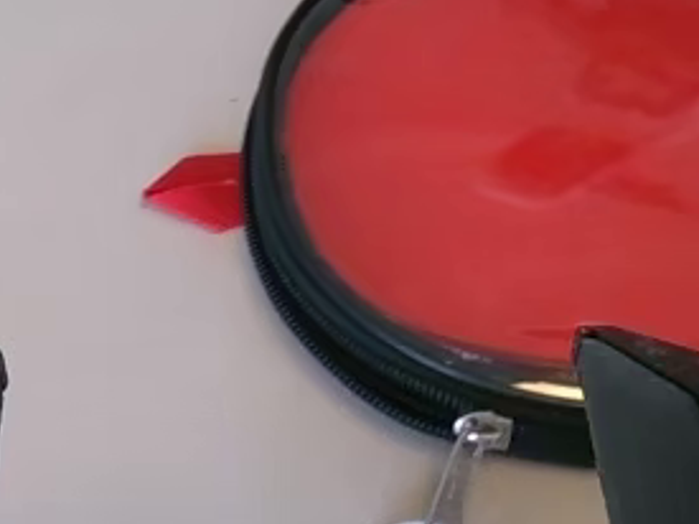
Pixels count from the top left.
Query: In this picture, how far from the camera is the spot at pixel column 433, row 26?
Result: 0.291 m.
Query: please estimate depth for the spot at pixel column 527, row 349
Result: 0.227 m.
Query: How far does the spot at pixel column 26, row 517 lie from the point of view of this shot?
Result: 0.220 m.
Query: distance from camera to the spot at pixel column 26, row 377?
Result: 0.243 m.
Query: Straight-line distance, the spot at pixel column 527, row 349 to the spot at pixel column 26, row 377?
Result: 0.121 m.
